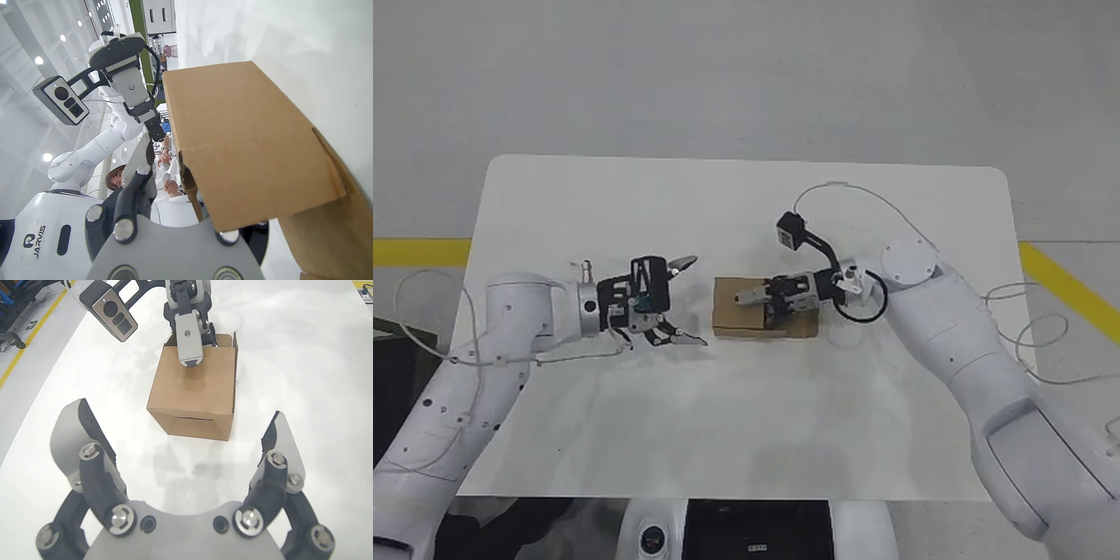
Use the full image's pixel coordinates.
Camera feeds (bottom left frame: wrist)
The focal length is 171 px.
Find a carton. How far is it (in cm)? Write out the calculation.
Location: (197, 385)
Opposite edges: (153, 379), (235, 387)
Apparent span = sqrt((235 - 153)^2 + (387 - 379)^2) = 82 px
Real span: about 8.4 cm
Depth = focal length * real span / apparent span = 171 * 8.4 / 82 = 17.5 cm
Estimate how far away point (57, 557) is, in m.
0.056
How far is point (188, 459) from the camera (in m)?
0.212
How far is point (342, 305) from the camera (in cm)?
29.5
